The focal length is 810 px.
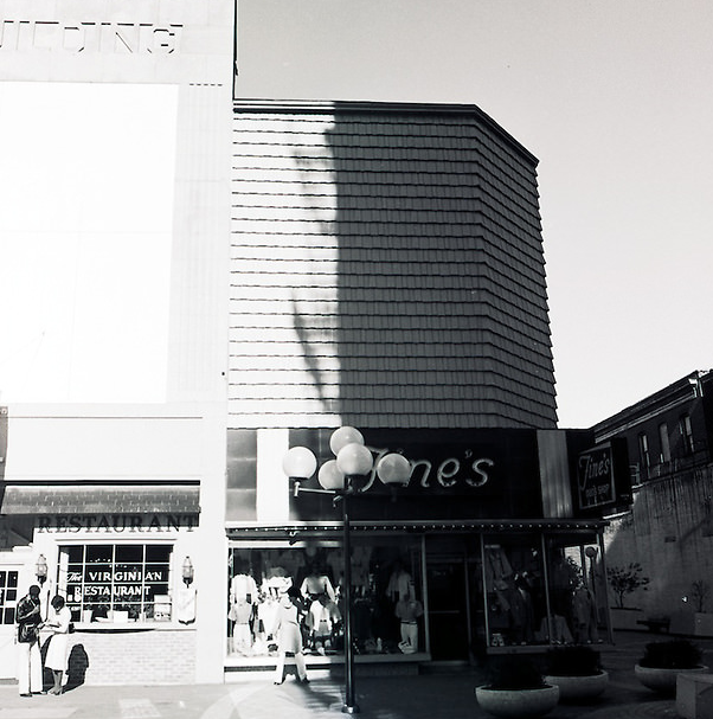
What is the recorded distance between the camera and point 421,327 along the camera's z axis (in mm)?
17982

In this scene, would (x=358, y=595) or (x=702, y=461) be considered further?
(x=702, y=461)

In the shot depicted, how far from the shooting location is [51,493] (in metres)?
15.7

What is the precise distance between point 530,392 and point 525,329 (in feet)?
4.96

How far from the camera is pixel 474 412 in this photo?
17.7m

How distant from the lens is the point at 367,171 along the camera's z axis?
18.9m

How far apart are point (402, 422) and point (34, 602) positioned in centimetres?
801

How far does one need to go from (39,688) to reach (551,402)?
13033mm

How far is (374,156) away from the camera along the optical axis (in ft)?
62.4

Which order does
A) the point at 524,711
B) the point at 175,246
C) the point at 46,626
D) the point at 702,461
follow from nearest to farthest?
the point at 524,711 < the point at 46,626 < the point at 175,246 < the point at 702,461

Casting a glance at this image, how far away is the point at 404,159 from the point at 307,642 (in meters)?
11.0

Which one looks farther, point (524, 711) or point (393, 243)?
point (393, 243)

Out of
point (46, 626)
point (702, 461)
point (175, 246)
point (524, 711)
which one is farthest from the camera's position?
point (702, 461)

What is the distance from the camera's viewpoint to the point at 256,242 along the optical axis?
1795cm

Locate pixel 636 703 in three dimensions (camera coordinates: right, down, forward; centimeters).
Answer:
(400, 491, 1167)

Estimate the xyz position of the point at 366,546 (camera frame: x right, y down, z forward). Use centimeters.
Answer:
(21, 391, 1690)

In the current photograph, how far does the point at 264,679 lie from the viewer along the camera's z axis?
1562cm

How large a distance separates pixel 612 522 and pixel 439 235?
26.6 metres

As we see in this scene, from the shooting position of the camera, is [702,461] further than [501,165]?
Yes

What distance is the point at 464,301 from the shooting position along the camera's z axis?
59.9ft

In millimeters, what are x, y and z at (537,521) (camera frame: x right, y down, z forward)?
(3751, 3373, 16948)

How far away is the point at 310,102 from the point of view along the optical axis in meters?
18.9

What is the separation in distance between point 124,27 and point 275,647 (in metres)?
14.2
